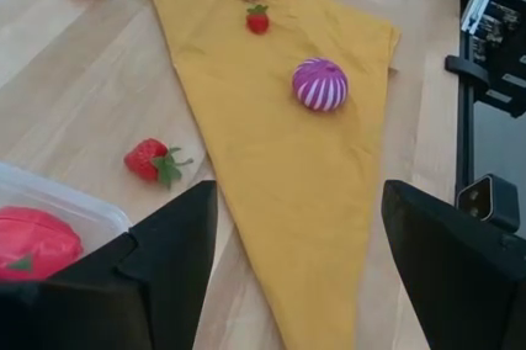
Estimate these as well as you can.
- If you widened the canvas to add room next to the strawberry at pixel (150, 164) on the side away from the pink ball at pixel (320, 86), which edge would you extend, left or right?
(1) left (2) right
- (1)
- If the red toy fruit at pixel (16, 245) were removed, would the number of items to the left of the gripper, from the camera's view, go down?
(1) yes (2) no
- (1)
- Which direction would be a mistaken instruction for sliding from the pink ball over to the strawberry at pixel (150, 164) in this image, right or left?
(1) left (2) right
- (2)
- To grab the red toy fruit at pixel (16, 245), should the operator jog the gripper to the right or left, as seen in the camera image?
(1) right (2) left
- (2)
